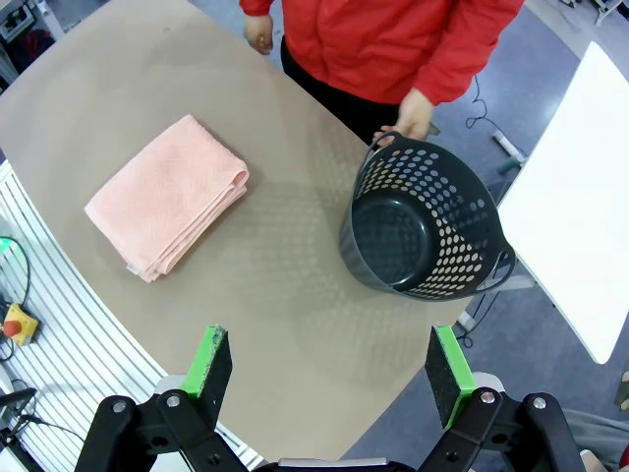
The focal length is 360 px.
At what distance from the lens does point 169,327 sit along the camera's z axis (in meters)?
0.61

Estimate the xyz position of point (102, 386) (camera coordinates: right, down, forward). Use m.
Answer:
(-0.498, 0.339, 0.684)

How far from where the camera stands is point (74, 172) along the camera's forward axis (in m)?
0.62

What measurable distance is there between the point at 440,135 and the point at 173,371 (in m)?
1.75

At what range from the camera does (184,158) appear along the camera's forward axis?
607 millimetres

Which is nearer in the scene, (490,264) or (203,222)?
(490,264)

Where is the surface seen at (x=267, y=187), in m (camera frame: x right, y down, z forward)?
(-0.092, -0.106, 0.681)

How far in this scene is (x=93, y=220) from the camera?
0.56 metres

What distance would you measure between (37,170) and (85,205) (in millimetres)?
172

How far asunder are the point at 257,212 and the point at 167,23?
55.8cm

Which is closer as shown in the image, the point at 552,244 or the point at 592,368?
the point at 552,244

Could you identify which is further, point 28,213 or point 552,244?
point 28,213

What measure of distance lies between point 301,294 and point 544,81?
101.57 inches

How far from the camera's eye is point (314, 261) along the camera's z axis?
0.67 meters

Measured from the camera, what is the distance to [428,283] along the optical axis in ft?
2.13

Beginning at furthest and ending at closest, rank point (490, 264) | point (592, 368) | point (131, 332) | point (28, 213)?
point (592, 368)
point (28, 213)
point (131, 332)
point (490, 264)

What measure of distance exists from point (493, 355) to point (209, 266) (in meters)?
1.60

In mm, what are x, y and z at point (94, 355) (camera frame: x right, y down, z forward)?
(-517, 265, 695)

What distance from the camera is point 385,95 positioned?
731 mm

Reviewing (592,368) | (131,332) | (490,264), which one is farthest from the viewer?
(592,368)

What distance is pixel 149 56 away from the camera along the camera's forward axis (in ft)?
2.28

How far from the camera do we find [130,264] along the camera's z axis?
0.57 meters

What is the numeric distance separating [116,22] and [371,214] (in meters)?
0.82
